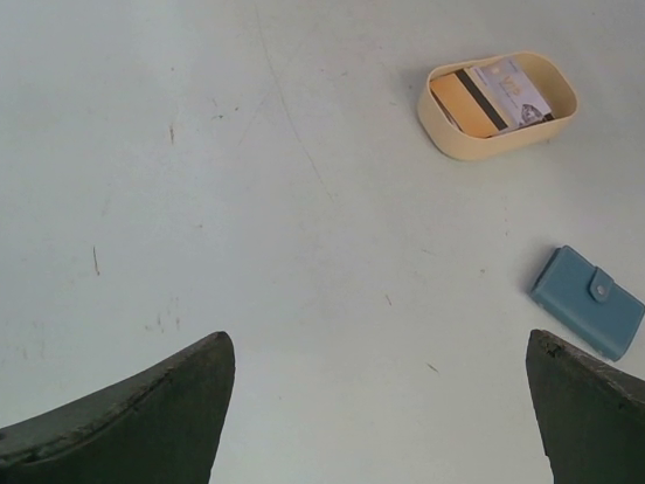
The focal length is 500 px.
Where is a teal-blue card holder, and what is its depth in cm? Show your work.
Location: (576, 291)
Opposite edges: (546, 268), (634, 337)
Size in the image = sqrt((634 - 546)^2 + (337 - 268)^2) = 112 px
True size ≈ 10.8 cm
Distance = focal length * true size / size in the image = 500 * 10.8 / 112 = 48.2 cm
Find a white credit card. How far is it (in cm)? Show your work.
Location: (504, 78)
Opposite edges: (492, 63), (536, 122)
Size in the image = sqrt((536 - 492)^2 + (122 - 63)^2) = 74 px
True size ≈ 8.6 cm
Distance = focal length * true size / size in the image = 500 * 8.6 / 74 = 58.1 cm
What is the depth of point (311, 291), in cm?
43.2
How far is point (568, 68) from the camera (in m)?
0.666
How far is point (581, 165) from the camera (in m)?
0.593
